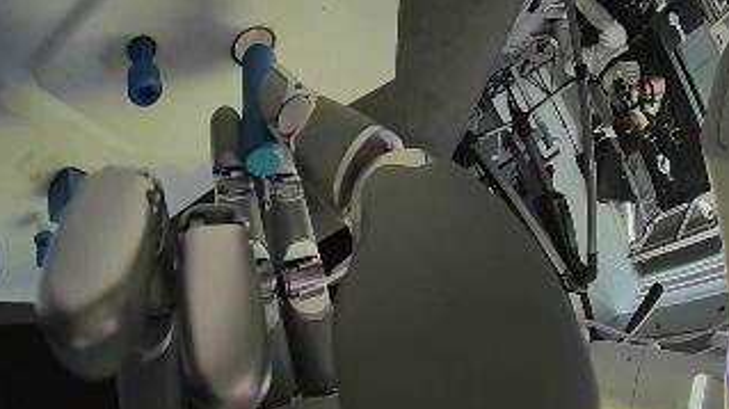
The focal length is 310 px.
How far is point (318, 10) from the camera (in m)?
0.14
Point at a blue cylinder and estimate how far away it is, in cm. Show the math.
Location: (142, 78)
Edges: (145, 37), (145, 106)
Size in pixels = 106 − 37 = 69 px
Physical size ≈ 2.3 cm
Distance from the camera = focal length × physical size / size in pixels = 310 × 2.3 / 69 = 10.3 cm
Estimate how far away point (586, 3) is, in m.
1.51
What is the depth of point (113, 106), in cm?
11.5
